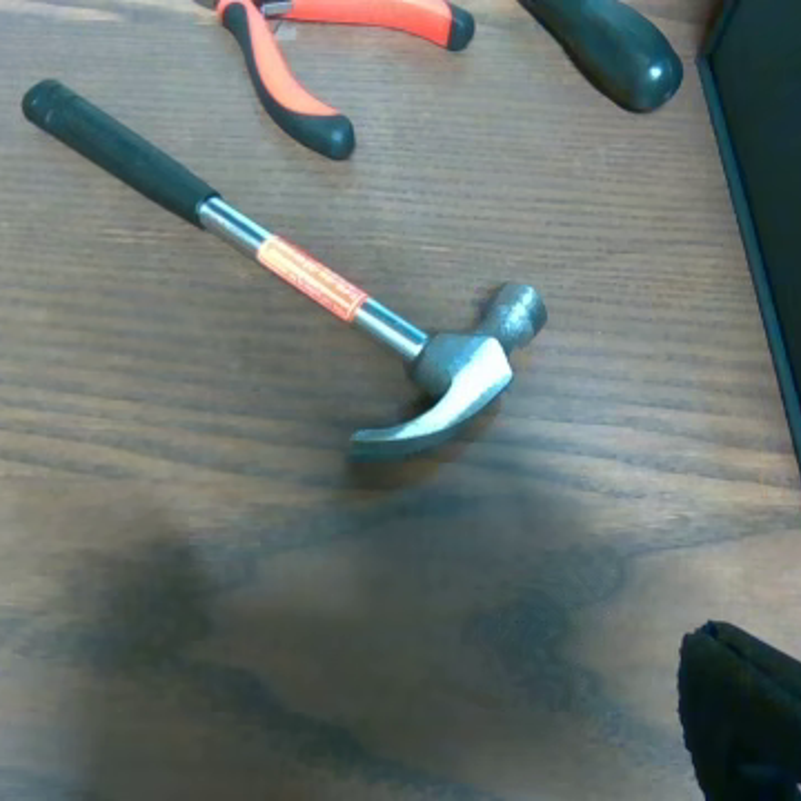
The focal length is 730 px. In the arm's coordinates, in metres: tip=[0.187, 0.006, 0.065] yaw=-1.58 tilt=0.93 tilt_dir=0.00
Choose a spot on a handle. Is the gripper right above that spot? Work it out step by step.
Handle: at (61, 112)
Going straight down, the gripper lands at: (335, 705)
Error right in the picture ~ -0.091 m
Error up in the picture ~ 0.177 m
Picture right, in the arm's axes = (cos(yaw), sin(yaw)) = (cos(-1.58), sin(-1.58)) = (-0.009, -1.000)
Picture up, in the arm's axes = (-sin(yaw), cos(yaw)) = (1.000, -0.009)
Move = error right * picture right + error up * picture up = -0.091 * (-0.009, -1.000) + 0.177 * (1.000, -0.009) = (0.178, 0.089) m
New position = tip + move = (0.187, 0.006) + (0.178, 0.089) = (0.365, 0.095) m
Distance to move = sqrt(0.178**2 + 0.089**2) = 0.199 m
Lined up (within 0.02 m)? 0.199 >= 0.02, so no
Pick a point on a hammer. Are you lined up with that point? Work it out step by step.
Hammer: at (457, 363)
Going straight down, the gripper lands at: (335, 705)
Error right in the picture ~ 0.030 m
Error up in the picture ~ 0.079 m
Picture right, in the arm's axes = (cos(yaw), sin(yaw)) = (cos(-1.58), sin(-1.58)) = (-0.009, -1.000)
Picture up, in the arm's axes = (-sin(yaw), cos(yaw)) = (1.000, -0.009)
Move = error right * picture right + error up * picture up = 0.030 * (-0.009, -1.000) + 0.079 * (1.000, -0.009) = (0.079, -0.031) m
New position = tip + move = (0.187, 0.006) + (0.079, -0.031) = (0.266, -0.025) m
Distance to move = sqrt(0.079**2 + (-0.031)**2) = 0.085 m
Lined up (within 0.02 m)? 0.085 >= 0.02, so no
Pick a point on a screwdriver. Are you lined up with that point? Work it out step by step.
Screwdriver: at (615, 45)
Going straight down, the gripper lands at: (335, 705)
Error right in the picture ~ 0.092 m
Error up in the picture ~ 0.203 m
Picture right, in the arm's axes = (cos(yaw), sin(yaw)) = (cos(-1.58), sin(-1.58)) = (-0.009, -1.000)
Picture up, in the arm's axes = (-sin(yaw), cos(yaw)) = (1.000, -0.009)
Move = error right * picture right + error up * picture up = 0.092 * (-0.009, -1.000) + 0.203 * (1.000, -0.009) = (0.202, -0.094) m
New position = tip + move = (0.187, 0.006) + (0.202, -0.094) = (0.389, -0.088) m
Distance to move = sqrt(0.202**2 + (-0.094)**2) = 0.223 m
Lined up (within 0.02 m)? 0.223 >= 0.02, so no
